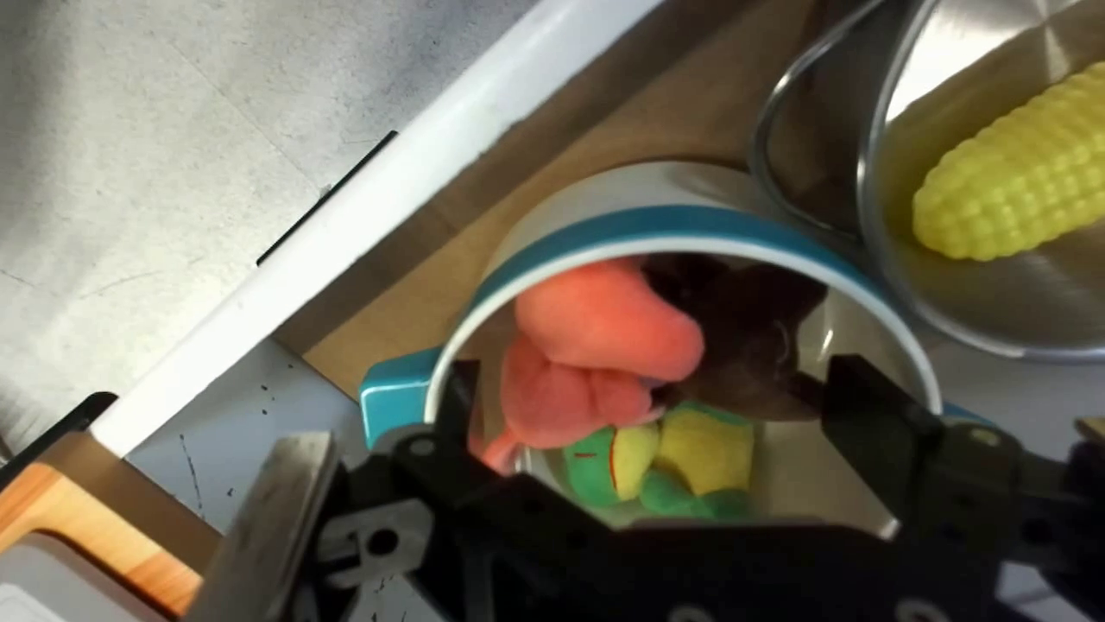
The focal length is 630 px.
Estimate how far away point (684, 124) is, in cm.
17.3
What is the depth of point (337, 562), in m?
0.096
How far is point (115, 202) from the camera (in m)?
0.822
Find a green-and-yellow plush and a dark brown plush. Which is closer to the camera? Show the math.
Green-and-yellow plush: pixel (703, 449), depth ≈ 20.3 cm
Dark brown plush: pixel (743, 345), depth ≈ 16.1 cm
Compare the depths: 16.1 < 20.3
Answer: dark brown plush
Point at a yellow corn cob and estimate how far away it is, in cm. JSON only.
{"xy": [1018, 169], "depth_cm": 14.4}
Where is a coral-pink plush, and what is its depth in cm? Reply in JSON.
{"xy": [605, 323], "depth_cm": 15.0}
